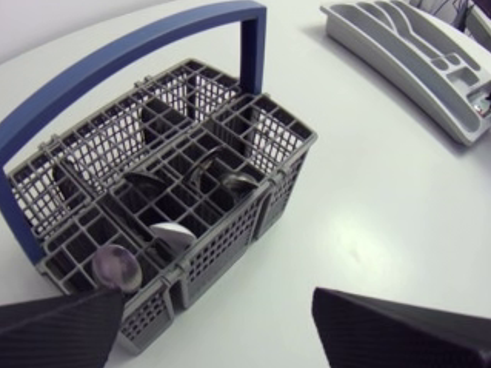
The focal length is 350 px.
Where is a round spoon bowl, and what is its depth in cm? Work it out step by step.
Pixel: (117, 270)
Opposite edges: (93, 261), (141, 273)
Span in pixels = sqrt((141 - 93)^2 + (273 - 261)^2) = 49 px
Real span: about 2.7 cm
Distance from the camera = focal length * real span / span in pixels = 350 * 2.7 / 49 = 19.3 cm
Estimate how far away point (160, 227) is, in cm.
18.7
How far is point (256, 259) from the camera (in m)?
0.34
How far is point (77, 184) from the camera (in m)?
0.23
